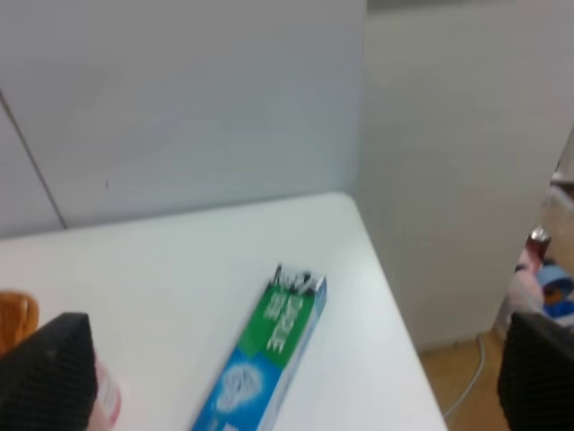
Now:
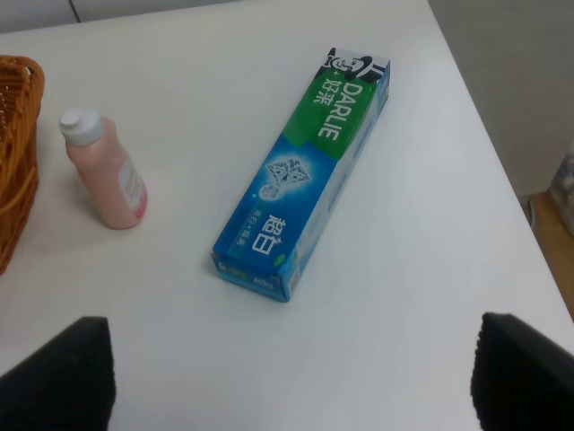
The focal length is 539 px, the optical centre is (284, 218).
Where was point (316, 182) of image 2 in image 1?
[264, 392]
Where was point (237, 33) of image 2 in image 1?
[202, 237]
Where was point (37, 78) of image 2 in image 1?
[32, 310]
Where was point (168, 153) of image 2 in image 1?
[141, 355]
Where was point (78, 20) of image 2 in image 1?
[64, 226]
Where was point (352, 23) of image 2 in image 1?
[297, 228]
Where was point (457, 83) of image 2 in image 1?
[382, 284]
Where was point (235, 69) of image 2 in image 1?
[200, 272]
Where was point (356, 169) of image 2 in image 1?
[300, 368]
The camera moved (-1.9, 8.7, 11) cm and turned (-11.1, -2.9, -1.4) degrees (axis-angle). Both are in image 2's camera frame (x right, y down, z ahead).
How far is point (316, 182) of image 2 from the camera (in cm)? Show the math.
Same point in image 1: (264, 392)
Lens distortion: small
With the camera's turn undone = (264, 392) rotated by (11.1, 2.9, 1.4) degrees = (289, 282)
Disparity in y = 282 - 182 = 100 px
Pixels from centre = 282 - 218 = 64 px
Depth = (focal length * move down - pixels from centre * move ahead) / disparity = (539 * 8.7 - 64 * 11) / 100 = (4689.3 - 704) / 100 = 3985.3 / 100 = 39.9 cm
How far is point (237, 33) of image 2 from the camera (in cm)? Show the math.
Same point in image 1: (202, 237)
Lens distortion: small
With the camera's turn undone = (202, 237) rotated by (11.1, 2.9, 1.4) degrees = (230, 130)
Disparity in y = 130 - 33 = 97 px
Pixels from centre = 130 - 218 = -88 px
Depth = (focal length * move down - pixels from centre * move ahead) / disparity = (539 * 8.7 - (-88) * 11) / 97 = (4689.3 - (-968)) / 97 = 5657.3 / 97 = 58.3 cm
